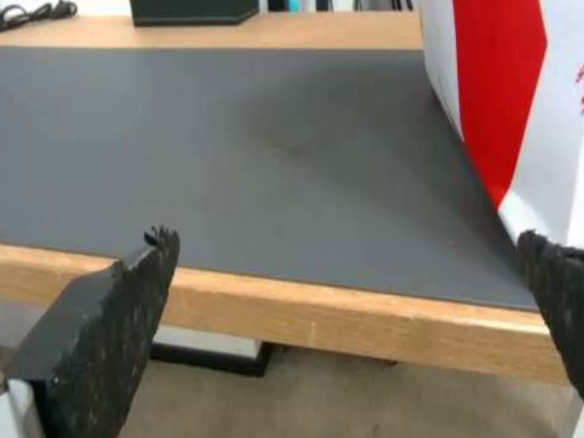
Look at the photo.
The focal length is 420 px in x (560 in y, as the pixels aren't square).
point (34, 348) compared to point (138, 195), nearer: point (34, 348)
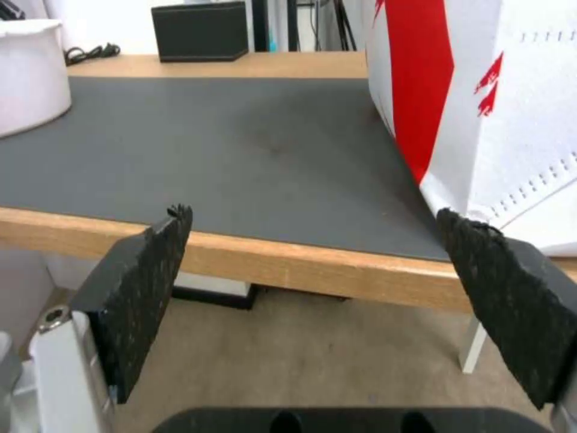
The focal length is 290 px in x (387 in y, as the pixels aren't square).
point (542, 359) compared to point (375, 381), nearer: point (542, 359)
